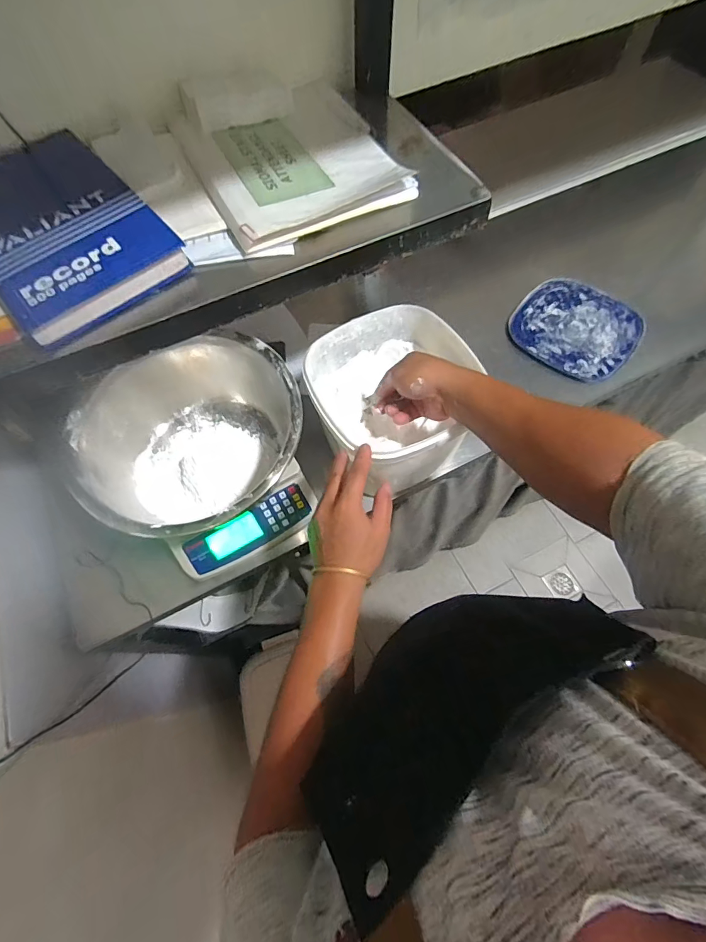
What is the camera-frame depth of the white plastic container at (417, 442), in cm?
59.8
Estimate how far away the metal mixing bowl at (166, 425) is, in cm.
57.7
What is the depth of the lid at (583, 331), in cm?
78.9
